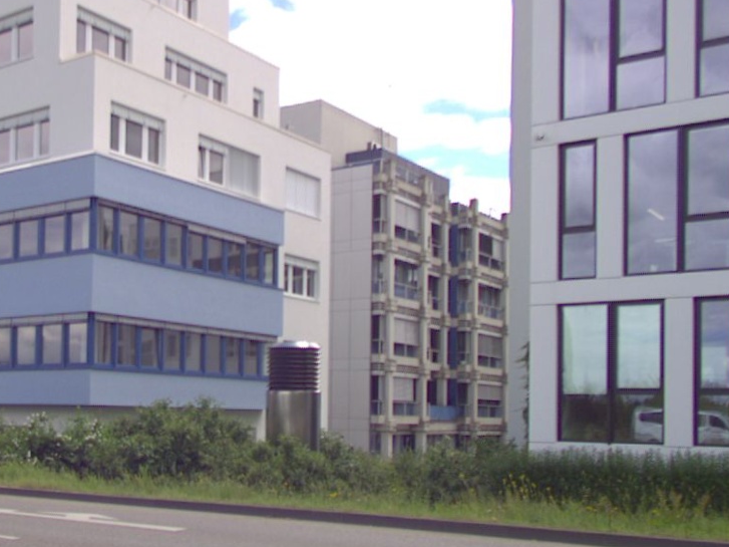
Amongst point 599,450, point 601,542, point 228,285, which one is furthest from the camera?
point 228,285

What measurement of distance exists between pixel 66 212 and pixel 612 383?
17.9 meters

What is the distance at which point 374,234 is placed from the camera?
62.2m

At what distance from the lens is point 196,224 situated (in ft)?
119

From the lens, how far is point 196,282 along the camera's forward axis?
36.0 meters

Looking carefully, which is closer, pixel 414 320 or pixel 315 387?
pixel 315 387

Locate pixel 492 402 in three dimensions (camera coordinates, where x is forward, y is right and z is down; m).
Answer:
(78.48, 9.24, 9.51)

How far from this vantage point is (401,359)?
63.0 meters

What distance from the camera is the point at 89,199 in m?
31.6

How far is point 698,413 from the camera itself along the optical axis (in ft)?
73.2

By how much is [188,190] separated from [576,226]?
1632cm

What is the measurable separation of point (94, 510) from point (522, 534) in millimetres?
5750

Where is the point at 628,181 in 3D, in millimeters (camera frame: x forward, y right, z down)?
(23708, 5444, -1851)

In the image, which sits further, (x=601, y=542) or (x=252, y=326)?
(x=252, y=326)

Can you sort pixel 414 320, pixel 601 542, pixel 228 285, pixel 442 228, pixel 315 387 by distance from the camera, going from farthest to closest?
pixel 442 228, pixel 414 320, pixel 228 285, pixel 315 387, pixel 601 542

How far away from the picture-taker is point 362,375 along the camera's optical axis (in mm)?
60659

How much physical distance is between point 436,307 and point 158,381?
40.7m

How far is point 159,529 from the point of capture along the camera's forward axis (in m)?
11.2

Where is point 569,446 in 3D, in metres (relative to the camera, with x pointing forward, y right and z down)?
(23.28, 4.35, 3.70)

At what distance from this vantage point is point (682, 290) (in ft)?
74.5

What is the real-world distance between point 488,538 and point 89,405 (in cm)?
2190

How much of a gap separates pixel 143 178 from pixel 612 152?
52.9ft

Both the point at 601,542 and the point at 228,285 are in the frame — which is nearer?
the point at 601,542
